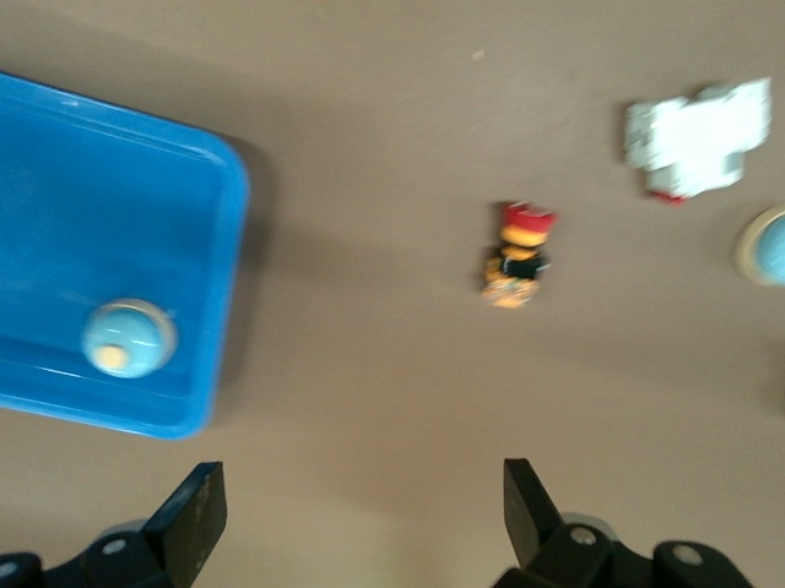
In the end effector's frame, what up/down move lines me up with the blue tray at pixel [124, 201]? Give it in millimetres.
Shift 109 mm up.
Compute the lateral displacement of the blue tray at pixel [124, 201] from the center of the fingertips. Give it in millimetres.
Best guess: 195 mm left.
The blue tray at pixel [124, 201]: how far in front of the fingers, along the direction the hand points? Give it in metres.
About 0.213 m, forward only.
